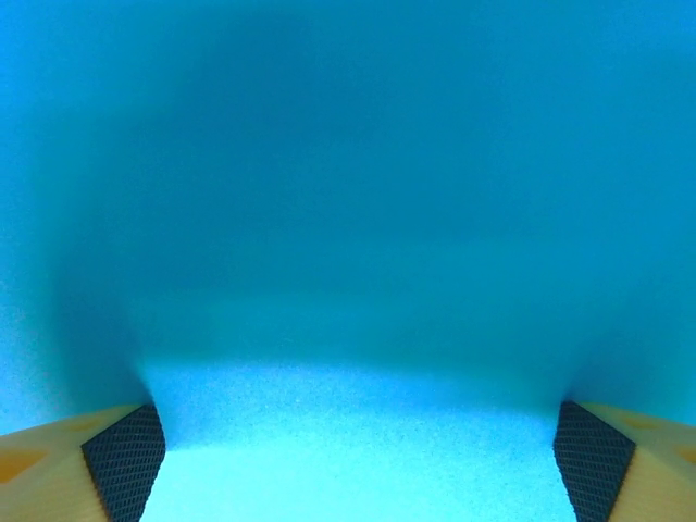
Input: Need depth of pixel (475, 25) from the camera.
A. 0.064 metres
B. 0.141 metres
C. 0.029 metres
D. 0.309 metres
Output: A.
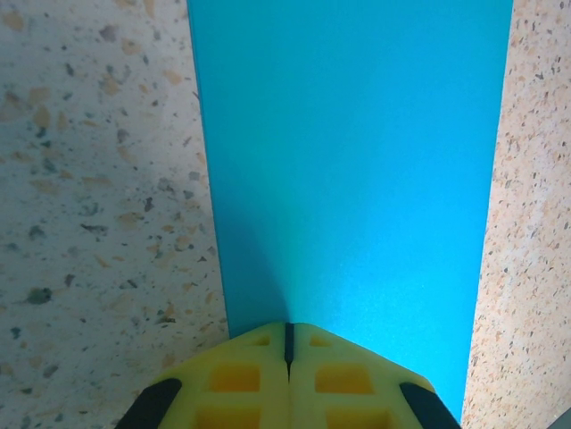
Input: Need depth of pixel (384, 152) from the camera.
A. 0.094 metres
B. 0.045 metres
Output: A.
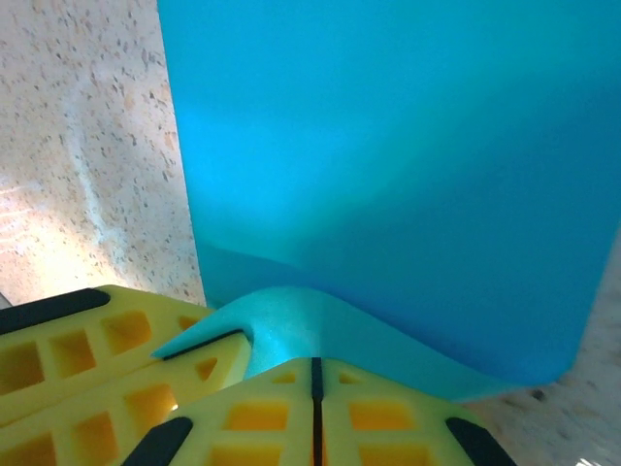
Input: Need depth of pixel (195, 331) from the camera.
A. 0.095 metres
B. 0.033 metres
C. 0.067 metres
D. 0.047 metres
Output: A.
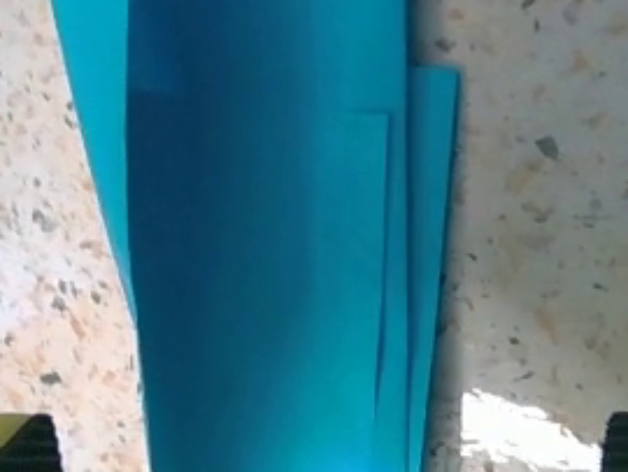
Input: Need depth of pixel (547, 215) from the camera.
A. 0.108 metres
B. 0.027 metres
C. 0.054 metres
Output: A.
